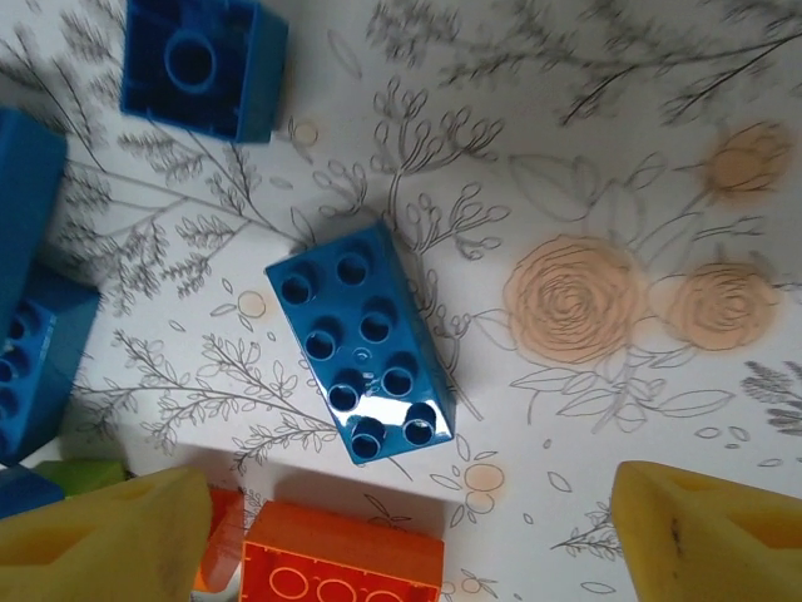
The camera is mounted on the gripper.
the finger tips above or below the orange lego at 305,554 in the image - above
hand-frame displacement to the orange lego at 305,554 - 32 mm to the left, then 63 mm down, then 34 mm forward
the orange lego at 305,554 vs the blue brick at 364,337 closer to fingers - the blue brick
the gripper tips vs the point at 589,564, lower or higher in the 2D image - higher
